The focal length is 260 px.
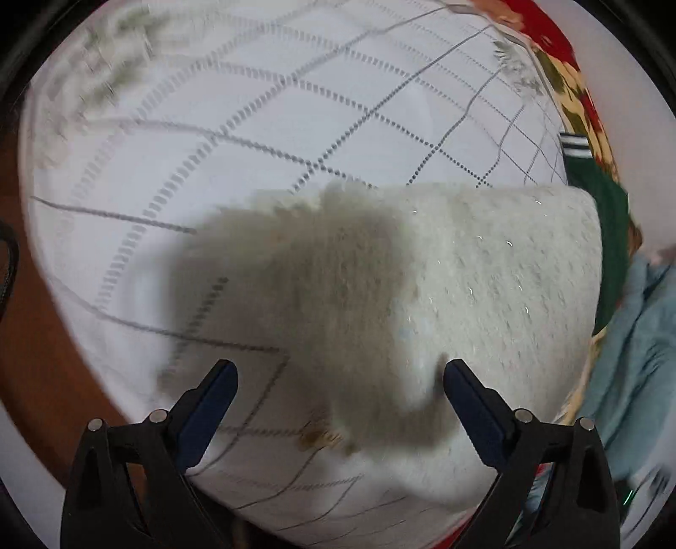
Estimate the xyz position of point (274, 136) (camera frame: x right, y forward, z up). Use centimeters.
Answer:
(-3.9, 12.5, 8.5)

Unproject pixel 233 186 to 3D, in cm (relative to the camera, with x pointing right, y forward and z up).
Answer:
(-5.8, 12.0, 5.2)

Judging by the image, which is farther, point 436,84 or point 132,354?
point 436,84

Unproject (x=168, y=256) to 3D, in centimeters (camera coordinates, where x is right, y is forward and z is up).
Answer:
(-8.9, 11.0, 1.5)

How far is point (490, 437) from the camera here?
6.4 cm

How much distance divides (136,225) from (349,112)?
0.14 metres

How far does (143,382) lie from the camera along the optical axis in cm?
11.0

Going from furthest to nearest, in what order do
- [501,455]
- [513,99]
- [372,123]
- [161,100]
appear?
1. [513,99]
2. [372,123]
3. [161,100]
4. [501,455]

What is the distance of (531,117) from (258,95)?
1.131 ft

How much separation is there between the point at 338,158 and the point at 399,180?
1.71 inches

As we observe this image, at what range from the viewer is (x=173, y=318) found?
0.378 ft

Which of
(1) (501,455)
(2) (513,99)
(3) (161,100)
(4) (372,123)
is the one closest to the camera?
(1) (501,455)

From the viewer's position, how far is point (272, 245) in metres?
0.13

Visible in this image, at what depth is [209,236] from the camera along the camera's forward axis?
0.389 ft

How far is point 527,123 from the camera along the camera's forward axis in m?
0.22

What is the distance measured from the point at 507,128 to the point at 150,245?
0.34m

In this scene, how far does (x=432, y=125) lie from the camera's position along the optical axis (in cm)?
16.7

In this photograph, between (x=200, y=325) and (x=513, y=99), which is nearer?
(x=200, y=325)

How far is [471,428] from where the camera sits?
0.08 m

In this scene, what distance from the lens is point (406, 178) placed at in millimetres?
160

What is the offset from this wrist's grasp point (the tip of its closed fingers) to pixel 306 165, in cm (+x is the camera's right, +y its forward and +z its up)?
(-2.0, 0.3, 10.2)

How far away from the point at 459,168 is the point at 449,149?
0.057 ft

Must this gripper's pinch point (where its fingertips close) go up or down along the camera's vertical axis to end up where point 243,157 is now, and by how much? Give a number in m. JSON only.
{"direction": "up", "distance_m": 0.104}

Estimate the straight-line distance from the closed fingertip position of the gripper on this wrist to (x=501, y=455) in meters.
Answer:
0.09

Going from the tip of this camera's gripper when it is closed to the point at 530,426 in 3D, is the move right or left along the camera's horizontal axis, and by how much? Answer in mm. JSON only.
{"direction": "right", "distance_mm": 59}

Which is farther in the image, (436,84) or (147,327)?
(436,84)
